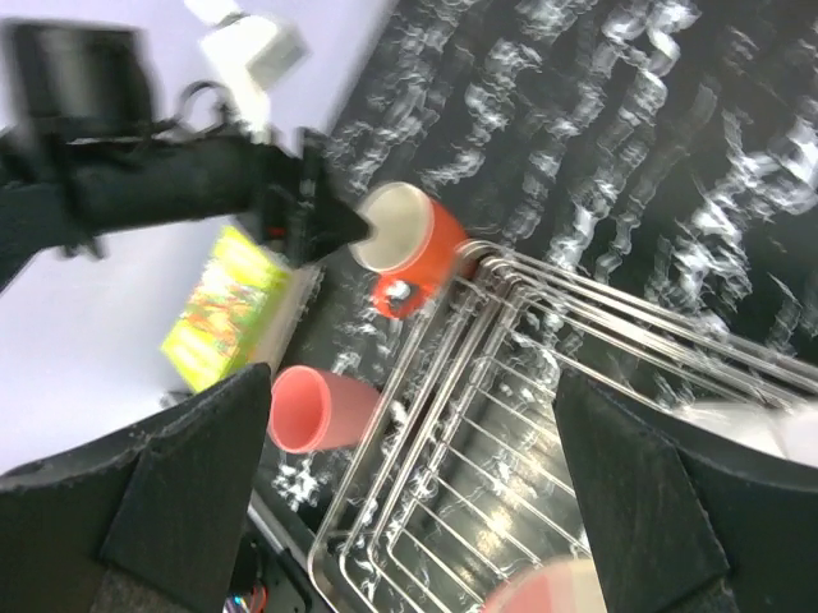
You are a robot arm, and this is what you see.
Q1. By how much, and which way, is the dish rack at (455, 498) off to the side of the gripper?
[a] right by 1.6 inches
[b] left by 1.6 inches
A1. a

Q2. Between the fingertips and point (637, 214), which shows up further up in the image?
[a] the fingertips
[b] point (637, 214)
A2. b

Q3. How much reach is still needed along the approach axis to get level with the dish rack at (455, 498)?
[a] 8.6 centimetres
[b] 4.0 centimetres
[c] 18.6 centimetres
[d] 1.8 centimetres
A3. a

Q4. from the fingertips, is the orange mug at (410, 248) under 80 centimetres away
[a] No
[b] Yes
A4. b

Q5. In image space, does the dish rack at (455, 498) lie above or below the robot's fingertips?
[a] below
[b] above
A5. a

